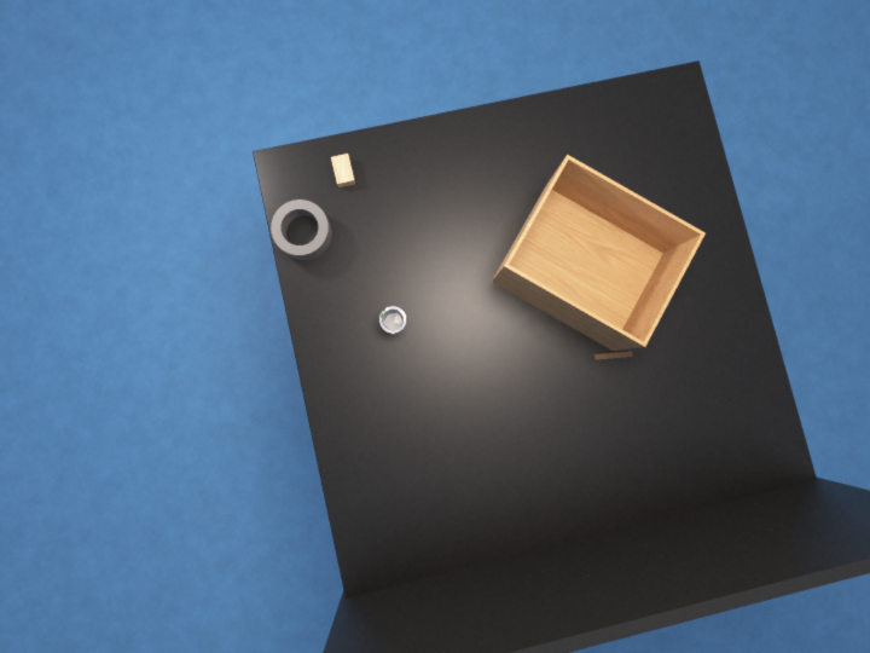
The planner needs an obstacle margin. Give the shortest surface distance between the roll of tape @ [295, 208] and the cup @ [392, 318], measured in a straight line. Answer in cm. Approximately 18.3 centimetres.
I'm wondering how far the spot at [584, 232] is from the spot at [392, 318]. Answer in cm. Approximately 45.1 centimetres.
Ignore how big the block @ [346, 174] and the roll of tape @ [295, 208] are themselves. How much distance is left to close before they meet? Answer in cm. Approximately 6.5 centimetres.
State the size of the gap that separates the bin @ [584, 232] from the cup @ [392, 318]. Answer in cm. Approximately 19.8 centimetres.
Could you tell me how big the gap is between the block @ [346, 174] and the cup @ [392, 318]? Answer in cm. Approximately 28.2 centimetres.
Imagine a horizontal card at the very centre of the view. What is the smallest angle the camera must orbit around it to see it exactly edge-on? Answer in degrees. Approximately 84°.
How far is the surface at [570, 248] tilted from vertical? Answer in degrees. Approximately 90°.
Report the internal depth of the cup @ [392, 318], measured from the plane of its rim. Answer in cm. Approximately 4.0 centimetres.
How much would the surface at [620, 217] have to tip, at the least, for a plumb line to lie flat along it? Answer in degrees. Approximately 0°.
